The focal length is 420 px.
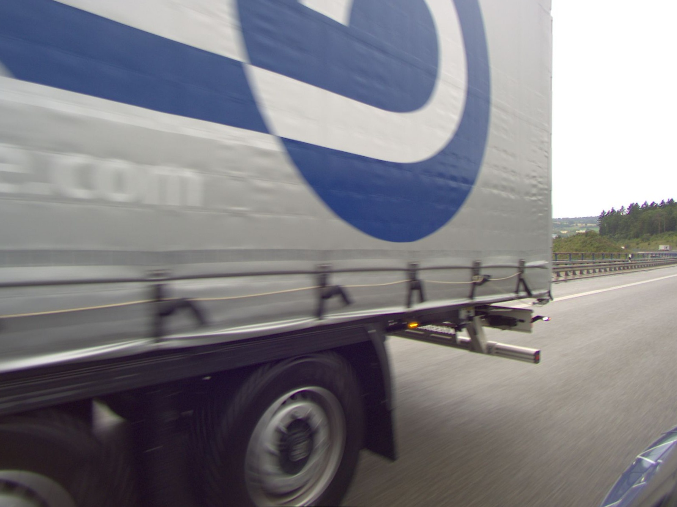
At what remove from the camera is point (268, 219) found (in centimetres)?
182

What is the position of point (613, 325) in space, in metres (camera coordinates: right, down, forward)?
(5.44, 1.36, 8.71)

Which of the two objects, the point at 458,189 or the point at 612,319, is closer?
the point at 458,189

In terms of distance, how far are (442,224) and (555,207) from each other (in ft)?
6.09

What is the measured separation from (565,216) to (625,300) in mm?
11289

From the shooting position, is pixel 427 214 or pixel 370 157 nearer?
pixel 370 157

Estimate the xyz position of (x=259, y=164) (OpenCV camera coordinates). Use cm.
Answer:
(-35, -38, 183)

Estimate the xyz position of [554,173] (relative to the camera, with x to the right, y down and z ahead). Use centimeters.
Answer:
(199, -71, 401)

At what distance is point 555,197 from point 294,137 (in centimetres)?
306

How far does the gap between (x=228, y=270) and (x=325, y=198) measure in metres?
0.54

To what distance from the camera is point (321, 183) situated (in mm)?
2078

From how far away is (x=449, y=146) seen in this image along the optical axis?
2.79 metres

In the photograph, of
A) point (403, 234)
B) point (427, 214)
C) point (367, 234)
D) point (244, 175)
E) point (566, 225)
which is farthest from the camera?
point (566, 225)

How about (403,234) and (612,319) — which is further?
(612,319)

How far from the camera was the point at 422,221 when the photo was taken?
2.50 metres

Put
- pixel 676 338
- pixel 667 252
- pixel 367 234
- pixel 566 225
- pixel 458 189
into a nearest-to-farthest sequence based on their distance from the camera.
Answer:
pixel 367 234 < pixel 458 189 < pixel 566 225 < pixel 676 338 < pixel 667 252

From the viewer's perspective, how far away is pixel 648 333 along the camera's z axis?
7.99 metres

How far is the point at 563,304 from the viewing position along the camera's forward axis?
1177 cm

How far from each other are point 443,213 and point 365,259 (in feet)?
2.66

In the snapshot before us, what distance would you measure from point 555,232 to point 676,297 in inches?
521

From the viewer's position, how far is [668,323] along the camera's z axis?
356 inches

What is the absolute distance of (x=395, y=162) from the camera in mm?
2397

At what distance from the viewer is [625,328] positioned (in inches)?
327
